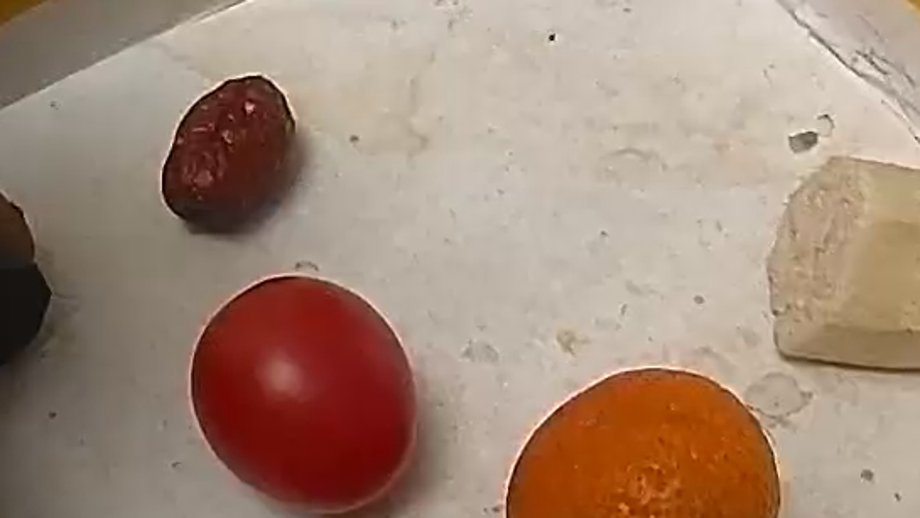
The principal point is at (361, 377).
Tell me the coordinates of the wrinkled red date in the camera's frame of reference, where the axes are x forward, y left, z up, in millimeters.
(167, 21, 36)
